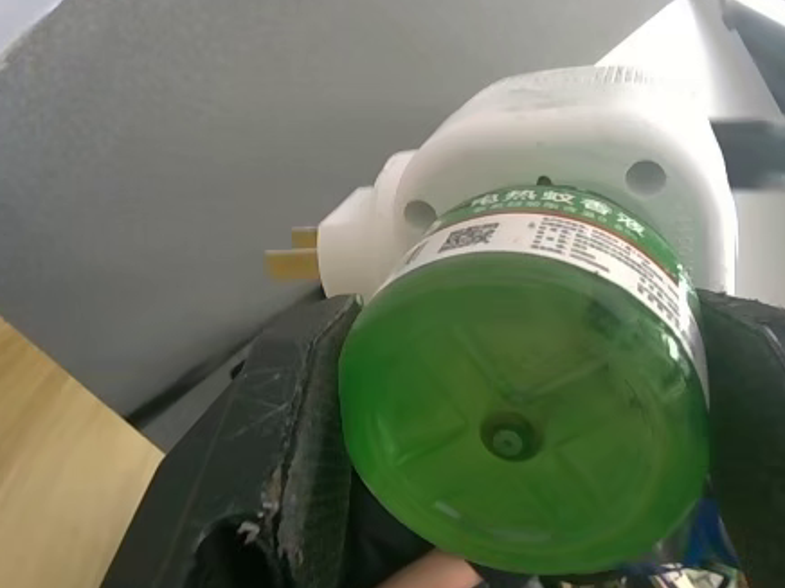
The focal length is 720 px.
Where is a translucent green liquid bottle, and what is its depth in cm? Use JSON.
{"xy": [523, 371], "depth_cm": 8.1}
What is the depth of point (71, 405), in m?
0.476
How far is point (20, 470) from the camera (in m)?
0.402
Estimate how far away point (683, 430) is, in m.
0.080
